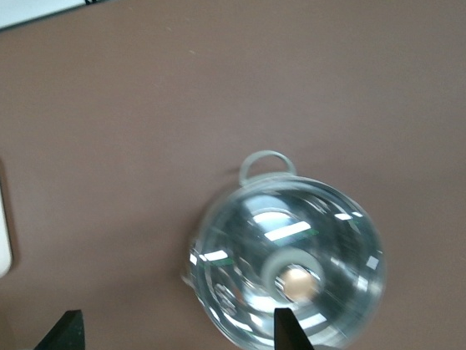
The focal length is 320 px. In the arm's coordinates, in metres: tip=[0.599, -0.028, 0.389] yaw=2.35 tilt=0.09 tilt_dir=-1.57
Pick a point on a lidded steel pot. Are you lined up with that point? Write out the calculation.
Lidded steel pot: pixel (294, 275)
Where the gripper would land: (205, 226)
Gap right in the image ≈ 0.108 m
Gap up in the image ≈ -0.045 m
Image right, in the arm's axes = (cos(yaw), sin(yaw)) = (cos(2.35), sin(2.35)) = (-0.703, 0.711)
Image up, in the arm's axes = (-sin(yaw), cos(yaw)) = (-0.711, -0.703)
Move = gap right · image right + gap up · image up = 0.108 · (-0.703, 0.711) + (-0.045) · (-0.711, -0.703) = (-0.044, 0.108) m
Goal = tip + move = (0.599, -0.028) + (-0.044, 0.108) = (0.555, 0.080) m
Length of the move = √((-0.044)² + 0.108²) = 0.117 m
Lined up (within 0.02 m)? 0.117 ≥ 0.02, so no
